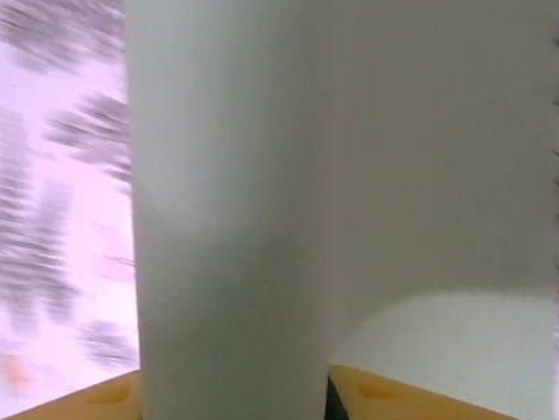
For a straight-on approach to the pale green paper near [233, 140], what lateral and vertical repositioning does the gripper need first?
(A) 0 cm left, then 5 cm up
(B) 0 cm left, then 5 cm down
(A) 0 cm left, then 5 cm up
